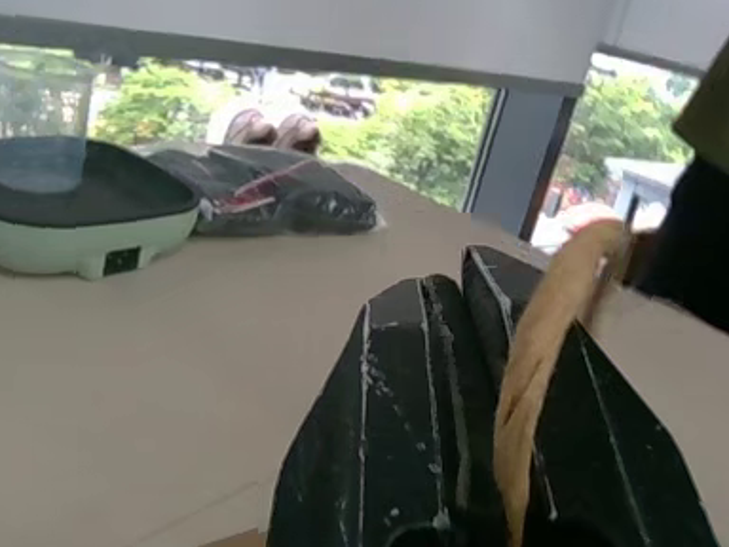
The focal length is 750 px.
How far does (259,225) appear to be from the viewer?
62.3cm

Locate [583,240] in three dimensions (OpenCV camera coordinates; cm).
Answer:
(2.3, -0.4, 7.7)

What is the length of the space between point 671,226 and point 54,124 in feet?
2.414

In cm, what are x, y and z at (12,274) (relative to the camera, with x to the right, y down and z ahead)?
(-22.5, 0.0, 48.3)

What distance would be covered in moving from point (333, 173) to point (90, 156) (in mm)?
221

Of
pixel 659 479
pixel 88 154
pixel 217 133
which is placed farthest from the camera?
pixel 217 133

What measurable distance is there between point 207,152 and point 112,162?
0.288 feet

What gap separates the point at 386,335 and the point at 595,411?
0.069ft

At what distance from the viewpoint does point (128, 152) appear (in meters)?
0.611

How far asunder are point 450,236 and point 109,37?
1.324 feet

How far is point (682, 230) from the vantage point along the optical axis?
919 millimetres

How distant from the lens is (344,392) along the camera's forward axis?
0.067 metres

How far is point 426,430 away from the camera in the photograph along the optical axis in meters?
0.062

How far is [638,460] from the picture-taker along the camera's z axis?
60mm

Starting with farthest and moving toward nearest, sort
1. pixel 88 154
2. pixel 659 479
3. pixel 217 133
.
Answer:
pixel 217 133, pixel 88 154, pixel 659 479

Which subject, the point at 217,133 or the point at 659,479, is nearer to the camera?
the point at 659,479

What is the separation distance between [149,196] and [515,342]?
530 mm

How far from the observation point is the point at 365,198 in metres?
0.708

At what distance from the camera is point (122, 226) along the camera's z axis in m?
0.499

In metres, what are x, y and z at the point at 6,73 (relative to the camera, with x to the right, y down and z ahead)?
(-0.240, -0.136, 0.503)

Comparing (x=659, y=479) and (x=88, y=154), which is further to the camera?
(x=88, y=154)

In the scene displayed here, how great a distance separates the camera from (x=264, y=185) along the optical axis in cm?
63.2
